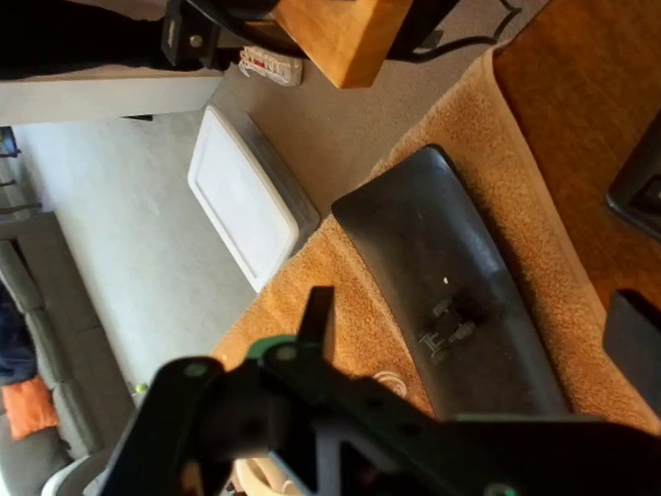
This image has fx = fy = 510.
<question>Estimate the camera's range to the toy car at column 448, row 328.</question>
<answer>30.4cm.</answer>
<question>what is distance of the tan cloth at column 542, row 227 to the camera</question>
<answer>25.9cm.</answer>
<question>Work out how far the black curved tray at column 412, row 227 is from the camera's viewpoint.</question>
<answer>31.2cm.</answer>
<question>Is it pixel column 455, row 239 or pixel column 257, row 136 that's closer to the camera?</question>
<answer>Pixel column 455, row 239.</answer>
<question>Which is closest to the camera between pixel column 360, row 395 and pixel column 460, row 111?</question>
<answer>Pixel column 360, row 395.</answer>
<question>I'm wondering how far the toy car at column 448, row 328 is from the tan cloth at column 542, row 227.</question>
<answer>8.5cm.</answer>
